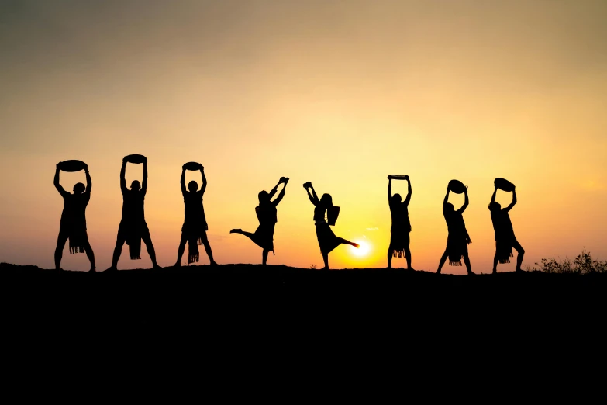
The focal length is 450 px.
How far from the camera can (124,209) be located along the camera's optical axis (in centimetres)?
1122

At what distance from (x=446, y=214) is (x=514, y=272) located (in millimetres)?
2628

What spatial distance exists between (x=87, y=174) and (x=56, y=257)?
2.16 m

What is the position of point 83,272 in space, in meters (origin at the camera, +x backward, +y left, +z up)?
(-11.04, 5.44, -1.73)

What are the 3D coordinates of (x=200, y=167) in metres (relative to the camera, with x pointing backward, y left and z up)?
(-11.68, 2.69, 0.90)

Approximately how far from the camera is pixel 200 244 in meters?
11.8

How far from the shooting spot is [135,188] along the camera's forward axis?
37.3 ft

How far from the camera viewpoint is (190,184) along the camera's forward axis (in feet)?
38.9

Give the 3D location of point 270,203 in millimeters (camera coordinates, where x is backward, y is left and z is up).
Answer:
(-12648, 943, -33)

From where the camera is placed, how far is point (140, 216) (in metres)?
11.3

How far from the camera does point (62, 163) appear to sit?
11.0 meters

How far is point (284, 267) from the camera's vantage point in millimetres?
13172

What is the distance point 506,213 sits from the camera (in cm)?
1324

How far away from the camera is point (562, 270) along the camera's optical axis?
17125 millimetres
